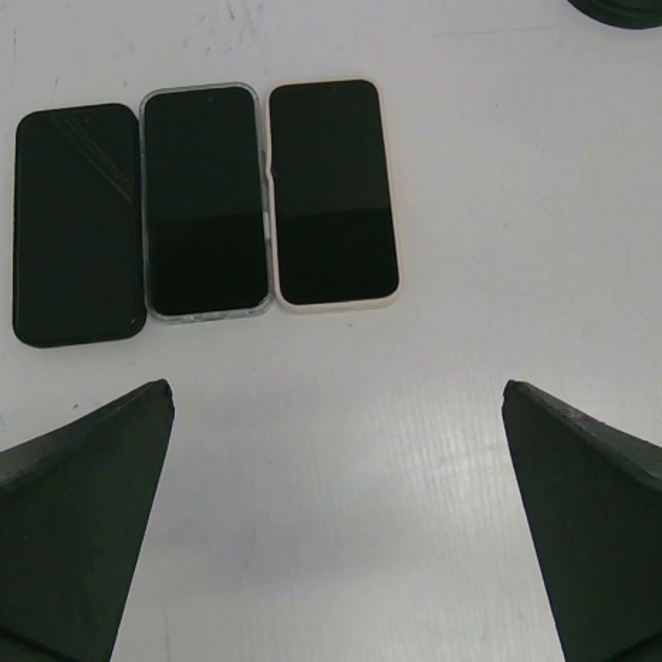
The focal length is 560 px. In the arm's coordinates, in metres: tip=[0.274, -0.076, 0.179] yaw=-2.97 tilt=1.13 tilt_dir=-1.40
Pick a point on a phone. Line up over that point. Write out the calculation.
Phone: pixel (78, 281)
Going straight down, the gripper lands at: (337, 432)
Offset right in the picture ≈ -0.152 m
Offset up in the picture ≈ 0.084 m
Picture right, in the arm's axes = (cos(yaw), sin(yaw)) = (cos(-2.97), sin(-2.97)) = (-0.985, -0.171)
Picture up, in the arm's axes = (-sin(yaw), cos(yaw)) = (0.171, -0.985)
Move = offset right × picture right + offset up × picture up = -0.152 × (-0.985, -0.171) + 0.084 × (0.171, -0.985) = (0.164, -0.057) m
New position = tip + move = (0.274, -0.076) + (0.164, -0.057) = (0.438, -0.133) m
Distance to move = √(0.164² + (-0.057)²) = 0.174 m
Lined up already (within 0.02 m)? 0.174 ≥ 0.02, so no
